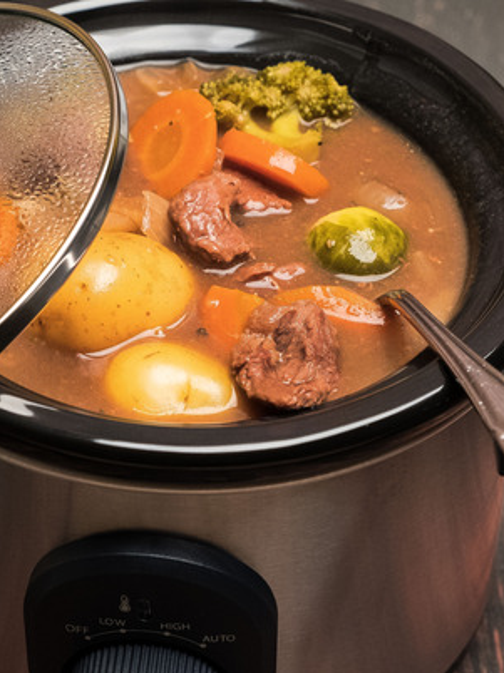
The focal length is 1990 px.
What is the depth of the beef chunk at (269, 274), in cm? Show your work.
Endpoints: (233, 272), (305, 274)
Actual size ≈ 2.3 cm
Size in the image = √((305 − 233)² + (274 − 272)²) = 72 px
Distance = focal length × actual size ÷ size in the image = 1990 × 2.3 ÷ 72 = 63.6 cm
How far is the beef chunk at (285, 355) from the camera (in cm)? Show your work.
Endpoints: (296, 301), (296, 410)
Actual size ≈ 3.2 cm
Size in the image = 410 − 301 = 109 px
Distance = focal length × actual size ÷ size in the image = 1990 × 3.2 ÷ 109 = 58.4 cm
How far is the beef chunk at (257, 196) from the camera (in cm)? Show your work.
Endpoints: (223, 173), (292, 208)
Actual size ≈ 2.6 cm
Size in the image = √((292 − 223)² + (208 − 173)²) = 77 px
Distance = focal length × actual size ÷ size in the image = 1990 × 2.6 ÷ 77 = 67.2 cm
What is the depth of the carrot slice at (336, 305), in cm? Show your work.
Endpoints: (278, 293), (384, 324)
Actual size ≈ 3.4 cm
Size in the image = √((384 − 278)² + (324 − 293)²) = 110 px
Distance = focal length × actual size ÷ size in the image = 1990 × 3.4 ÷ 110 = 61.5 cm
